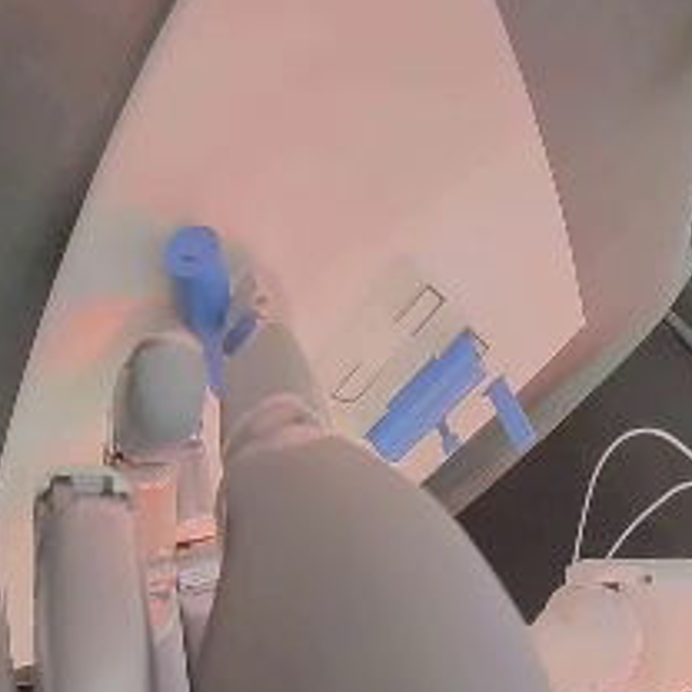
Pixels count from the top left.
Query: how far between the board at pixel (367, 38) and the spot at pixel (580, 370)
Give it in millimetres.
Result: approx. 522 millimetres
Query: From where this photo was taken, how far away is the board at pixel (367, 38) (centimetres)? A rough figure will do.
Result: approx. 11 centimetres
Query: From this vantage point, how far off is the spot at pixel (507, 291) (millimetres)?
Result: approx. 245 millimetres
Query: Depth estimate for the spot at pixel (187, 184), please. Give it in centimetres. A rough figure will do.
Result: approx. 10 centimetres
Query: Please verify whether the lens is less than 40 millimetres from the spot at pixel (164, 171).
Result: no
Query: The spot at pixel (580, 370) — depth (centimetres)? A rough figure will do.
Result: approx. 53 centimetres
